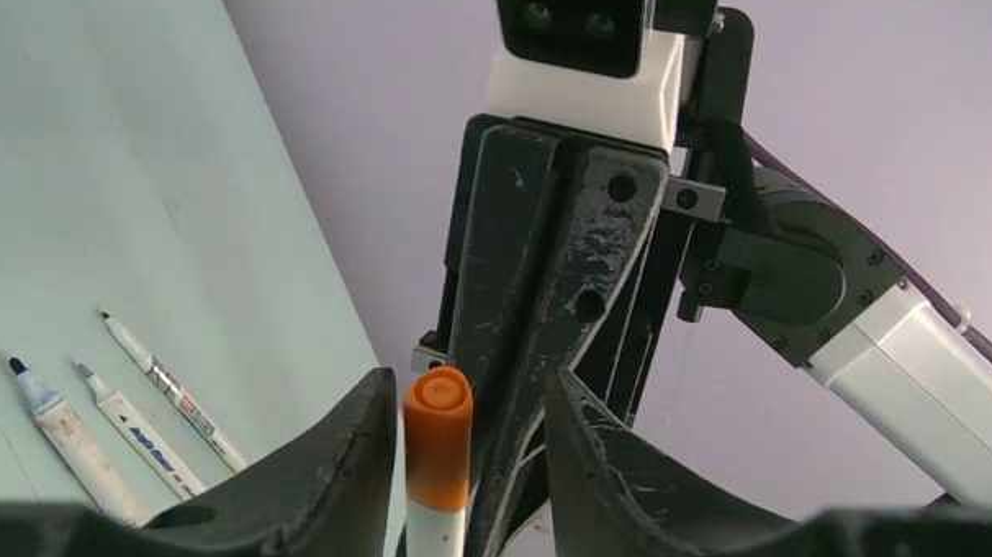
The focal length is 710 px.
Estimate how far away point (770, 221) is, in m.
0.268
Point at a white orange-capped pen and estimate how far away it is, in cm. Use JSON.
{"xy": [439, 393], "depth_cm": 12.3}
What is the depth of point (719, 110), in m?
0.264
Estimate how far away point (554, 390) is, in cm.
13.1
